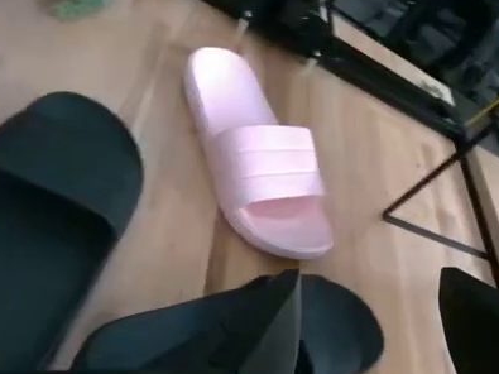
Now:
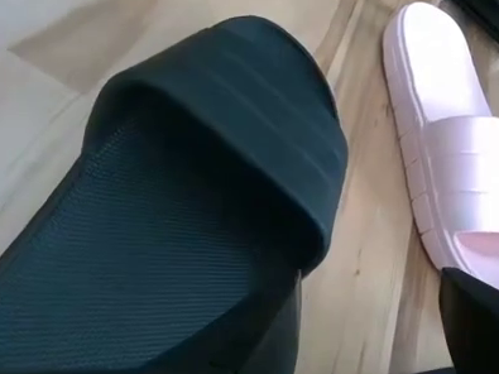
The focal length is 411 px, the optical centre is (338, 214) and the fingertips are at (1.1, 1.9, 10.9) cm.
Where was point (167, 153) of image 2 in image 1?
[5, 195]
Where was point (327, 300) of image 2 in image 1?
[149, 267]
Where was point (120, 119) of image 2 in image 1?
out of view
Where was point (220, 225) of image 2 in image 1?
[49, 234]
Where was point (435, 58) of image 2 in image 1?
[221, 88]
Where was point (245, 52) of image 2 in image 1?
[53, 125]
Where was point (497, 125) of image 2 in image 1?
[258, 130]
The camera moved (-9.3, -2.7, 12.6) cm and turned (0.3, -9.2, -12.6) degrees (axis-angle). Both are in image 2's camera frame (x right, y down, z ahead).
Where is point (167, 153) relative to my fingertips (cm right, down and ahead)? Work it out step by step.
In image 1: (5, 195)
Lens distortion: too large to triangulate
Depth: about 15.3 cm
Right of the camera = (x - centre x) * depth / focal length = (167 - 338) * 15.3 / 411 = -6.4 cm
Down from the camera = (y - centre y) * depth / focal length = (153 - 214) * 15.3 / 411 = -2.3 cm
From the fingertips = (right, down, depth) - fingertips = (-6.4, -2.3, 15.3) - (1.1, 1.9, 10.9) = (-7.5, -4.2, 4.4) cm
If I closed now, would that point be between the fingertips? no
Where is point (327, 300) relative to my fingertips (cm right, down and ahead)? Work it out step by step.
In image 1: (149, 267)
Lens distortion: small
With the camera's turn undone = (149, 267) rotated by (-0.3, 9.2, 12.6) degrees = (217, 233)
Parallax in x = 217 - 327 = -110 px
Pixels from centre = 217 - 338 = -121 px
Depth = (focal length * move right - pixels from centre * move ahead) / parallax = (411 * (-9.3) - (-121) * 12.6) / (-110) = (-3822.3 - (-1524.6)) / (-110) = -2297.7 / (-110) = 20.9 cm
Right of the camera = (x - centre x) * depth / focal length = (327 - 338) * 20.9 / 411 = -0.6 cm
Down from the camera = (y - centre y) * depth / focal length = (300 - 214) * 20.9 / 411 = 4.4 cm
From the fingertips = (right, down, depth) - fingertips = (-0.6, 4.4, 20.9) - (1.1, 1.9, 10.9) = (-1.7, 2.5, 10.0) cm
If I closed now, would that point be between the fingertips? no
